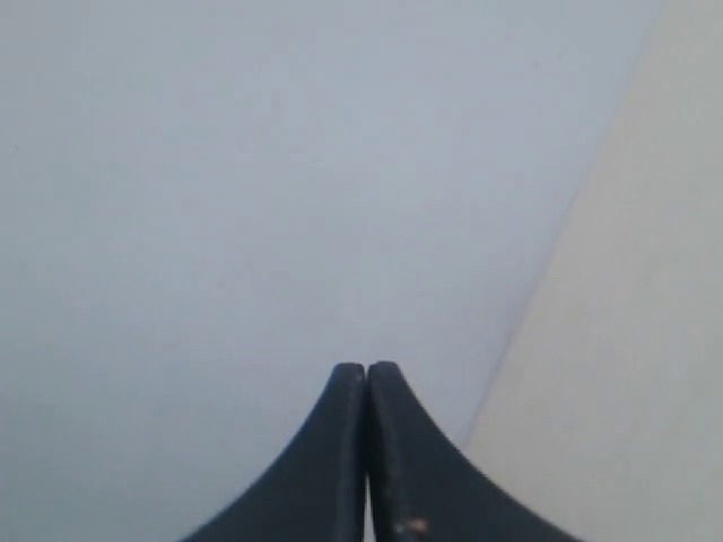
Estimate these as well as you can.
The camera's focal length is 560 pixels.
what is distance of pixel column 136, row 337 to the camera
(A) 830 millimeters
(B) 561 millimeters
B
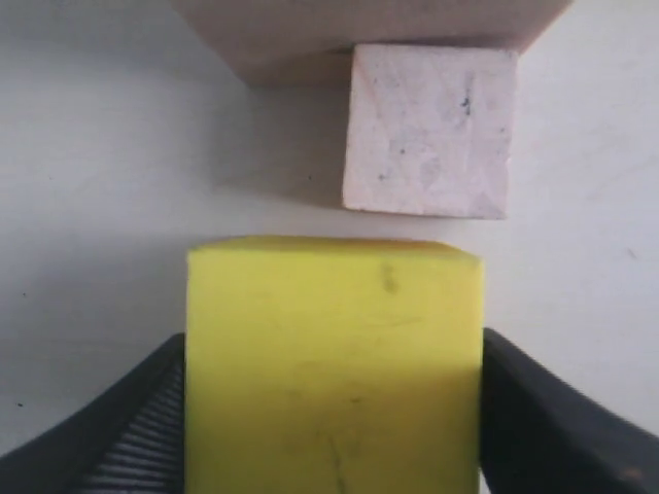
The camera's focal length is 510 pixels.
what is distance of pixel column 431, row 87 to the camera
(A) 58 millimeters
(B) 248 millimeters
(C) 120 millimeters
C
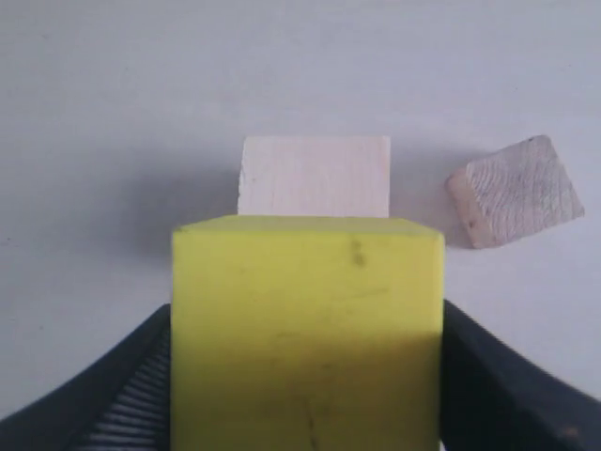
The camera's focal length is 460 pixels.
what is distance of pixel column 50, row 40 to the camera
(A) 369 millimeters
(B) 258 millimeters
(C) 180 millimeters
A
